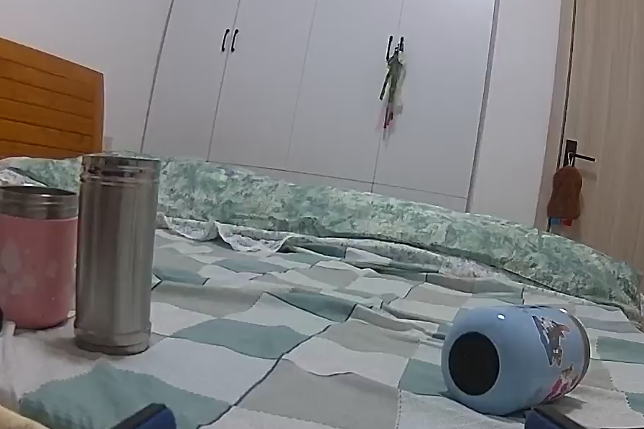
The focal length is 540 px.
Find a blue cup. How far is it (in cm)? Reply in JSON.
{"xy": [508, 359], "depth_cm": 35.5}
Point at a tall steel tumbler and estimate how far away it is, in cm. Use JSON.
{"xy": [118, 188], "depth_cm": 35.4}
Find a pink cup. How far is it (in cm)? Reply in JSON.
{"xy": [34, 220], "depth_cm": 36.6}
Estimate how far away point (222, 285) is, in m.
0.652
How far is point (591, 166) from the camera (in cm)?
215.9
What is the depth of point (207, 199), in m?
1.374
